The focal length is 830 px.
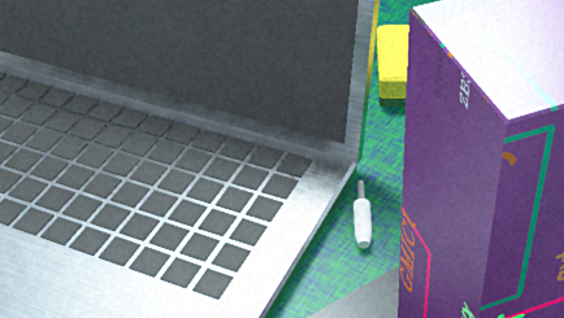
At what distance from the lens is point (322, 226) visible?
0.457 meters

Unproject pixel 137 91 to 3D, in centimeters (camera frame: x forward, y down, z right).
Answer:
(53.9, -4.3, -9.3)

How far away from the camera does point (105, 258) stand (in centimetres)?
44.2

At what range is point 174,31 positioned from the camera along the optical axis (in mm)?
505

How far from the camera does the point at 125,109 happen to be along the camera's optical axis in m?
0.535

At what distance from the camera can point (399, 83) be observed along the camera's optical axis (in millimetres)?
524

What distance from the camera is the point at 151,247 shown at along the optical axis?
0.447 m

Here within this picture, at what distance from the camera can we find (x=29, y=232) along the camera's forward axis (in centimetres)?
46.0

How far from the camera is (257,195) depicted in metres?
0.470

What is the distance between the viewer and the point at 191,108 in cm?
52.4
